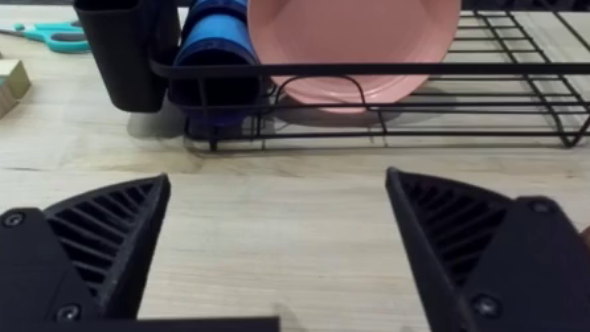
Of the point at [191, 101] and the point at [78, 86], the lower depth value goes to the point at [191, 101].
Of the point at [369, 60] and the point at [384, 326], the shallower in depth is the point at [384, 326].
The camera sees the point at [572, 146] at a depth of 0.43 m.
